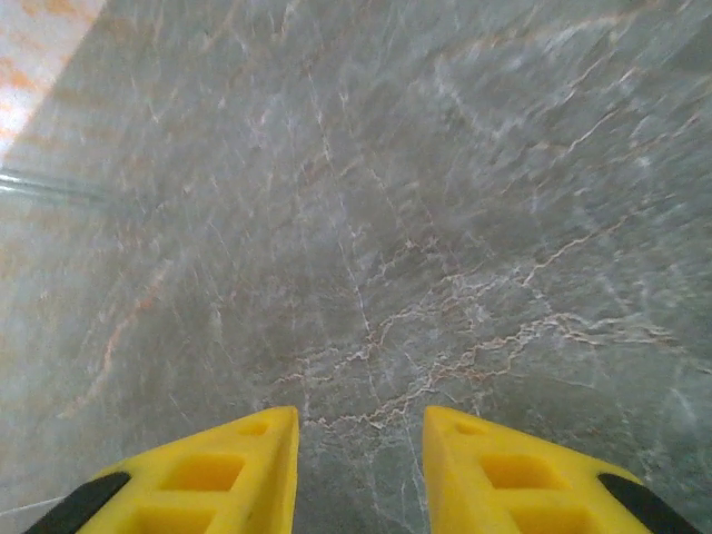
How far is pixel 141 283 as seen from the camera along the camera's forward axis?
0.781 ft

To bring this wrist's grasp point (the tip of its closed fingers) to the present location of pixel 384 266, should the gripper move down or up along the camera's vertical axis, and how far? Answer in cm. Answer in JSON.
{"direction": "up", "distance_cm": 3.4}

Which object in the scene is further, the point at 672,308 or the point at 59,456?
the point at 59,456

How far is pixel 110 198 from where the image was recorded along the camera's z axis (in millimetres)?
286

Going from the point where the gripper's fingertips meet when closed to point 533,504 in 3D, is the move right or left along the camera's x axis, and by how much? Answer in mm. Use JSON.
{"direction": "right", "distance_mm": 23}

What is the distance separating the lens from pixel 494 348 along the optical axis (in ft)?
0.331

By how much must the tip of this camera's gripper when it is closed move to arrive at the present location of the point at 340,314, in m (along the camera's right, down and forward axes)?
(-0.006, -0.019, 0.042)

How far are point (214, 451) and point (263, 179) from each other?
0.119 metres

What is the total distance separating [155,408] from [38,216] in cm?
32.0

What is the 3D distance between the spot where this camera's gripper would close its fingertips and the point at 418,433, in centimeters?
2.5

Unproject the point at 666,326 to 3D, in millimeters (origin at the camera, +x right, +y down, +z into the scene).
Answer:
(56, 12, 79)

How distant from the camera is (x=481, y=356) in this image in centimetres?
10.3

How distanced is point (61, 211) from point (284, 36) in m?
0.299

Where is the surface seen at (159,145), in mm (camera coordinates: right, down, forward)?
(-112, -66, 241)

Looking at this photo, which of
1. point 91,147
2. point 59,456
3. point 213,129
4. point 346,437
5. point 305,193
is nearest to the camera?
point 346,437

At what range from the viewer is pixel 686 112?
3.18 inches

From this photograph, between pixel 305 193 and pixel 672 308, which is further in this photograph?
pixel 305 193

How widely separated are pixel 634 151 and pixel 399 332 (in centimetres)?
6.9

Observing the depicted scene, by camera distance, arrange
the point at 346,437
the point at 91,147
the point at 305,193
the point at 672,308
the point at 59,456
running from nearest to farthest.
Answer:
the point at 672,308
the point at 346,437
the point at 305,193
the point at 59,456
the point at 91,147

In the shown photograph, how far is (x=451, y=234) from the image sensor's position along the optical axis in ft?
0.367

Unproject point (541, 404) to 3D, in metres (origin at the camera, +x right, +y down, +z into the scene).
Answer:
(0.039, 0.030, 0.093)

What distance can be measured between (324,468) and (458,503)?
80 millimetres

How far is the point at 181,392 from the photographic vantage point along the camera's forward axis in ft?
0.644

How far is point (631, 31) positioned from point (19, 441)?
50.0cm

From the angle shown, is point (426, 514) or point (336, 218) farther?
point (336, 218)

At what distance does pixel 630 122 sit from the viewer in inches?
3.42

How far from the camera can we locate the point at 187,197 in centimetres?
21.2
